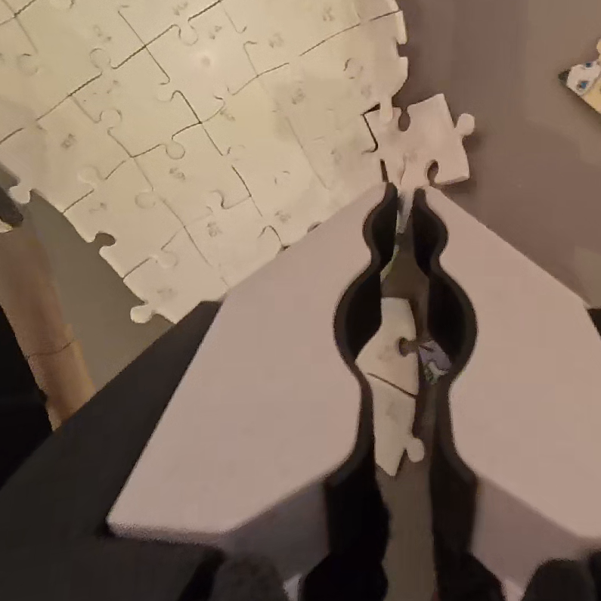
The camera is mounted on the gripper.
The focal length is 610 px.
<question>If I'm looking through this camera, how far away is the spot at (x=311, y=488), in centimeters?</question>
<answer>7.0 centimeters</answer>
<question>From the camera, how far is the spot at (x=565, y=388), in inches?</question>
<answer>3.0 inches</answer>
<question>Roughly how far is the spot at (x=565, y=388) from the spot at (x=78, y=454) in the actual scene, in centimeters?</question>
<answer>6.0 centimeters</answer>
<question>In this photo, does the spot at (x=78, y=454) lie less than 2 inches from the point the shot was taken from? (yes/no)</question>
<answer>no</answer>
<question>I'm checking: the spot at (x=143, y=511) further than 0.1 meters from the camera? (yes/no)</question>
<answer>no</answer>
